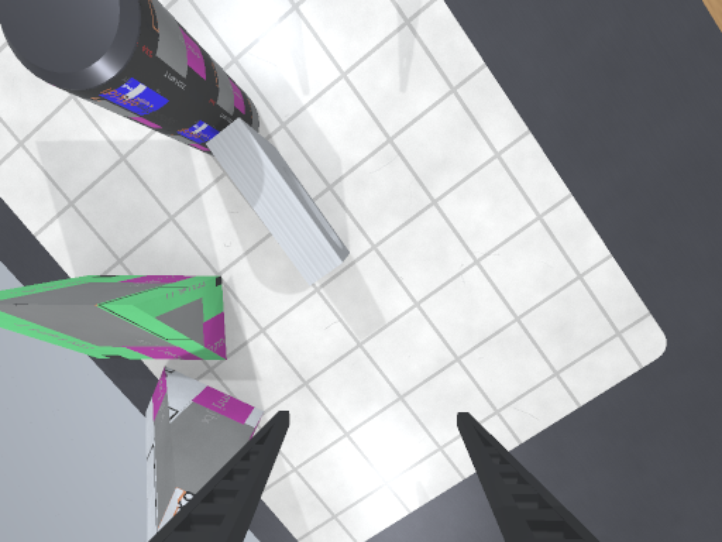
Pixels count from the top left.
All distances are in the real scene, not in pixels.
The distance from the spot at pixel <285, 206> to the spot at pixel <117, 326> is 12.8 centimetres.
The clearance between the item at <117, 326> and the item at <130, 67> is 9.2 centimetres.
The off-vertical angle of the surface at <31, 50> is 89 degrees.
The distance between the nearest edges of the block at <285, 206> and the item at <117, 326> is 7.3 centimetres.
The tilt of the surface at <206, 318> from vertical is 0 degrees.
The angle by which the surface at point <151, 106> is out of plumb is 0 degrees.
